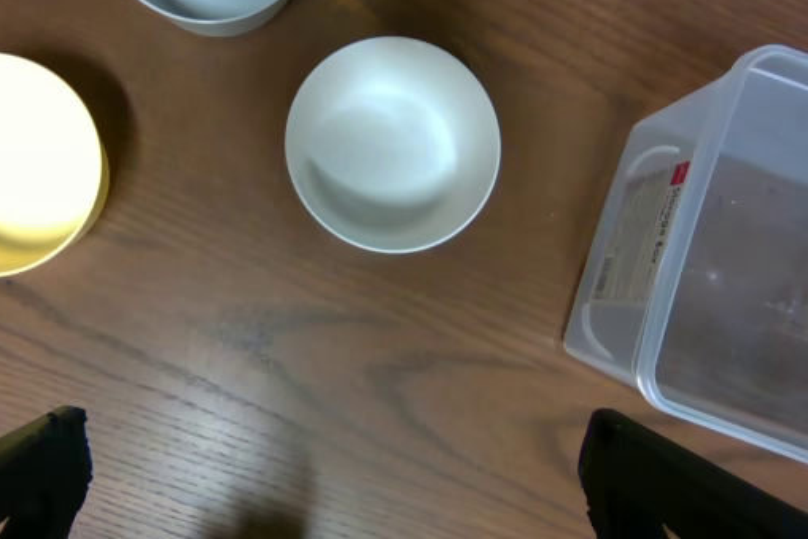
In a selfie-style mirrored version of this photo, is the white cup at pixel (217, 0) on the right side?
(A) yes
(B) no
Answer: (A) yes
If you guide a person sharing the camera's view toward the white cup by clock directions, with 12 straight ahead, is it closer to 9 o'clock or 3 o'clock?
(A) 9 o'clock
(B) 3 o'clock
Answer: (A) 9 o'clock
